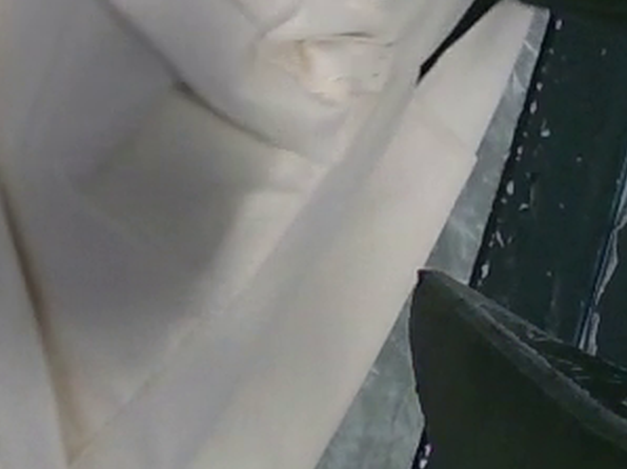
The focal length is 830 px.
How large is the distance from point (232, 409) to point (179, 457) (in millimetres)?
21

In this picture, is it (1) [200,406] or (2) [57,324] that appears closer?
(2) [57,324]

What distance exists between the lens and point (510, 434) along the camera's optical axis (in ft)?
0.34

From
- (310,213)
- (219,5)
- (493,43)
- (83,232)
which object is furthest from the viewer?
(493,43)

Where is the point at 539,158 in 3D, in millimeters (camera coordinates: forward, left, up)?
(384, -100, 35)

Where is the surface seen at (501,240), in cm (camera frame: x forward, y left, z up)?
(37.5, -8.1, -0.2)

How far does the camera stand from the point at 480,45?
278 millimetres

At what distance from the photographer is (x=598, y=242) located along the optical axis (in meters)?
0.40

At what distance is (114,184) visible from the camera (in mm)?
189

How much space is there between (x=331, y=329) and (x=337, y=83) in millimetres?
100

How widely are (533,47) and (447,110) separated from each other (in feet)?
0.42

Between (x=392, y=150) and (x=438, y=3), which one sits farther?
(x=392, y=150)

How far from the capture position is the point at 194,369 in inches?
9.03

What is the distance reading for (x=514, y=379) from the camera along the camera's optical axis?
10.2cm

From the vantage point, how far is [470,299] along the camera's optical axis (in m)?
0.13

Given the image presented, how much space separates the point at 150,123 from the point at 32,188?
0.110 ft

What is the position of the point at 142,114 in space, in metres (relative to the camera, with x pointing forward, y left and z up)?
(0.178, 0.038, 0.027)

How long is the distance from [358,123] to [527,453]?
122mm

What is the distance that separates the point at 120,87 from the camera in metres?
0.17

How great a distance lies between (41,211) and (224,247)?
0.152 feet

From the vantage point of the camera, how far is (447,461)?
0.13 meters

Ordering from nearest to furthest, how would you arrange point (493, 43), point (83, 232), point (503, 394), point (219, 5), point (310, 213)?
point (503, 394) → point (219, 5) → point (83, 232) → point (310, 213) → point (493, 43)

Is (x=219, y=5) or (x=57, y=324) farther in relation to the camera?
(x=57, y=324)
